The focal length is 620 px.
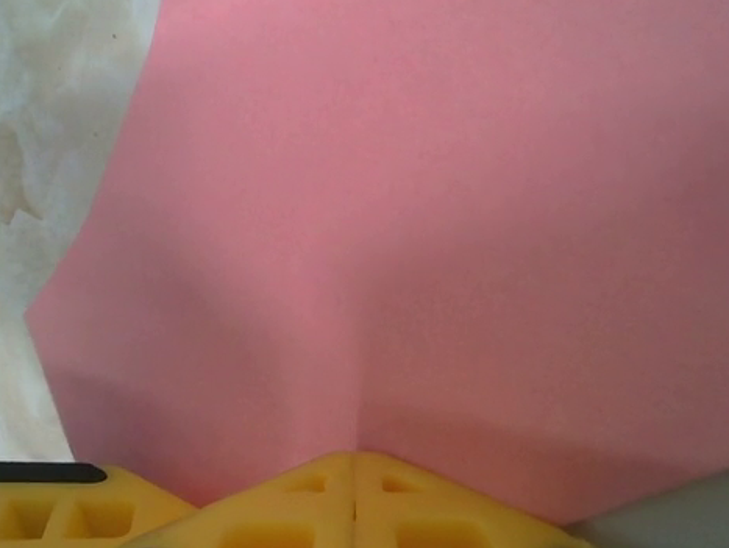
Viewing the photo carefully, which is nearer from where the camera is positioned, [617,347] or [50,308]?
[617,347]

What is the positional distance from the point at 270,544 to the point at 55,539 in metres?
0.041

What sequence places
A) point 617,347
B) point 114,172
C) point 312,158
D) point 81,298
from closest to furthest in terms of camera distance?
point 617,347
point 312,158
point 114,172
point 81,298

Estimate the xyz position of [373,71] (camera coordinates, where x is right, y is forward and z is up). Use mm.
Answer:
(1, 75, 25)

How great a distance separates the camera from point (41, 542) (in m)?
0.091

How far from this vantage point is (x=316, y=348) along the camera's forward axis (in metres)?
0.095

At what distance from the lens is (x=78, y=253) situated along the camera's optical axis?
0.472ft

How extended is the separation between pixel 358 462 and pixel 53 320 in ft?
0.378

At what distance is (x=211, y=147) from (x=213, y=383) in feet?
0.146

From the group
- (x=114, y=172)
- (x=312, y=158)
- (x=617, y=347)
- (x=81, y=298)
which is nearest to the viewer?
(x=617, y=347)

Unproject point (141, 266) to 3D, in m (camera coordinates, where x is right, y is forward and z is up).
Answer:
(-0.045, 0.124, 0.002)

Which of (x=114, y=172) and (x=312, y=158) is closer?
(x=312, y=158)

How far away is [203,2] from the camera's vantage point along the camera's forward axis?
93mm

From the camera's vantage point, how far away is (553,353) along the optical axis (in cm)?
6.8

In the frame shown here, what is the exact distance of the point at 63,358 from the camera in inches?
6.51

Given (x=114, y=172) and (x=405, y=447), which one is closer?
(x=405, y=447)

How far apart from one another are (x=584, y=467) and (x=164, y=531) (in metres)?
0.047

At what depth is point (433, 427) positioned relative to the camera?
3.26 inches

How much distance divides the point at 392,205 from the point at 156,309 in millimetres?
67

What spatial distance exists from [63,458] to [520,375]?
170 mm

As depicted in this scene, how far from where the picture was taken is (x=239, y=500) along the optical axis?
2.98 inches

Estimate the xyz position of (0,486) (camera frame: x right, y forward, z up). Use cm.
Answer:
(-6.2, 10.4, -3.6)

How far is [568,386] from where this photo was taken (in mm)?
68
